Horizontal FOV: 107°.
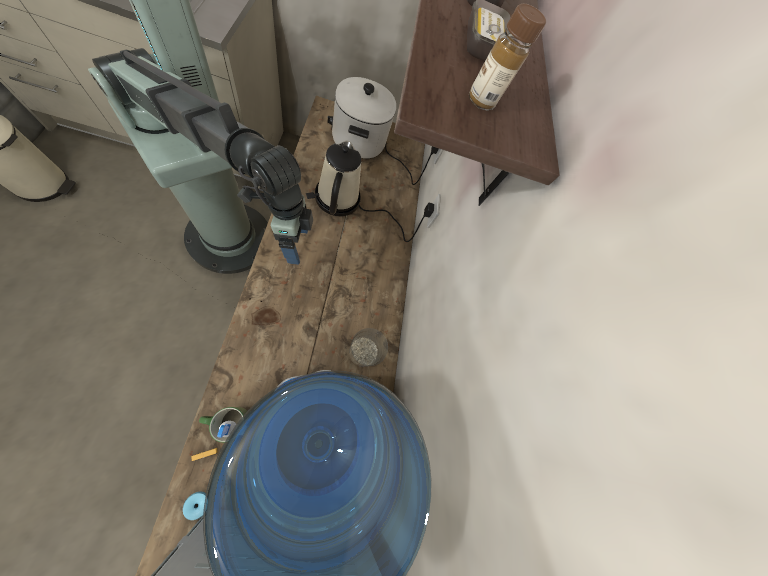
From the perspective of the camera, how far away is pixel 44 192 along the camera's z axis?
5.077ft

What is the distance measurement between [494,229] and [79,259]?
6.898 feet

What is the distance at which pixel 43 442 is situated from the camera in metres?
1.244

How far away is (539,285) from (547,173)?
157 millimetres

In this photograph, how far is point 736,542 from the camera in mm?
173

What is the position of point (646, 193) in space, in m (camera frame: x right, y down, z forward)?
(0.256, -0.092, 0.275)

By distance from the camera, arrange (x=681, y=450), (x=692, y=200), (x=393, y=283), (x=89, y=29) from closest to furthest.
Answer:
(x=681, y=450) < (x=692, y=200) < (x=393, y=283) < (x=89, y=29)

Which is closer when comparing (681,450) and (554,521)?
(681,450)

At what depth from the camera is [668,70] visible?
11.15 inches

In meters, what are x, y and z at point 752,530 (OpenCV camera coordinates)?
(0.220, 0.145, 0.168)

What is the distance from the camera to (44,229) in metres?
1.535

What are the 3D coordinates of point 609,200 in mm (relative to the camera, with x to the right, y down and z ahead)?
(250, -97, 313)

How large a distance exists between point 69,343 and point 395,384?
5.404 feet

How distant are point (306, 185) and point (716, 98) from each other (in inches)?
43.10

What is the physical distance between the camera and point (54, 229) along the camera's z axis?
154.7cm

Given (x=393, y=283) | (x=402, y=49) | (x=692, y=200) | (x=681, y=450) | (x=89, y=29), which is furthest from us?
(x=402, y=49)

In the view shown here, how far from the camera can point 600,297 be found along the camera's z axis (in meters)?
0.297

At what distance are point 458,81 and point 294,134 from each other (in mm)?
2136

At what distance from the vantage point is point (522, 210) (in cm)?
46.9

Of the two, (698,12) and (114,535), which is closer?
(698,12)

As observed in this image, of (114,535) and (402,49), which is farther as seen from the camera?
(402,49)

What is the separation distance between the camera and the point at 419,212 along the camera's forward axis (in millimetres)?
1176

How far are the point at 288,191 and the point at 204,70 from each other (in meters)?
0.557
